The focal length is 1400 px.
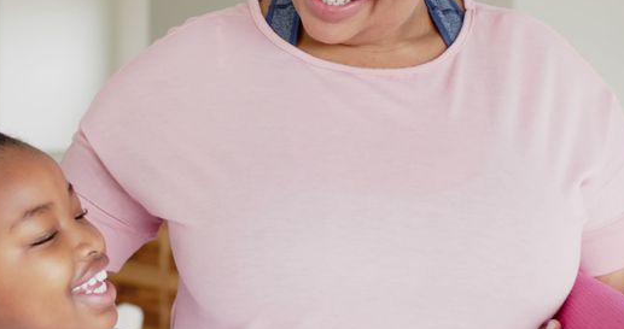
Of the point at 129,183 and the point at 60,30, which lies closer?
the point at 129,183

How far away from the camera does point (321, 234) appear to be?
3.70ft

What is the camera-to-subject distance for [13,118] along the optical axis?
1069cm

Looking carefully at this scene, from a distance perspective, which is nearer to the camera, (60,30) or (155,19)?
(155,19)

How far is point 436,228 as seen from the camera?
1125mm

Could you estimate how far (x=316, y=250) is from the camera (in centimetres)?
113

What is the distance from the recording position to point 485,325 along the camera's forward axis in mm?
1137

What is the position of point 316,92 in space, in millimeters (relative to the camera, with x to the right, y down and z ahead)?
(4, -61, 1183)

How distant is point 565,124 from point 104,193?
1.35ft

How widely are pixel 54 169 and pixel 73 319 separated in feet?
0.45

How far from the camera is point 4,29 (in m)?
10.4

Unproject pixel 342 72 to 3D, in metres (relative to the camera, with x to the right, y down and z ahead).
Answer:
(0.03, -0.08, 1.19)

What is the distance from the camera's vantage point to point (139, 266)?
4528mm

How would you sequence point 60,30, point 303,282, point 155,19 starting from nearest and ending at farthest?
point 303,282, point 155,19, point 60,30

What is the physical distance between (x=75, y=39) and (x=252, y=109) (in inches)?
397

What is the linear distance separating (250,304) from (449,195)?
0.60ft

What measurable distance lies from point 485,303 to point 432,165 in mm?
118

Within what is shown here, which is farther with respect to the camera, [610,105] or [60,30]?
[60,30]

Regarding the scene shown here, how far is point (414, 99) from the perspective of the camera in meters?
1.17

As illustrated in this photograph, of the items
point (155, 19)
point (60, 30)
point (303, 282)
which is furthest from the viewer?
point (60, 30)

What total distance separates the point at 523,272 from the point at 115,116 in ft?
1.25

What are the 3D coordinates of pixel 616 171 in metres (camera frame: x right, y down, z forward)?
(0.25, 0.01, 1.19)

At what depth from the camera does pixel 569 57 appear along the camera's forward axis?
121cm
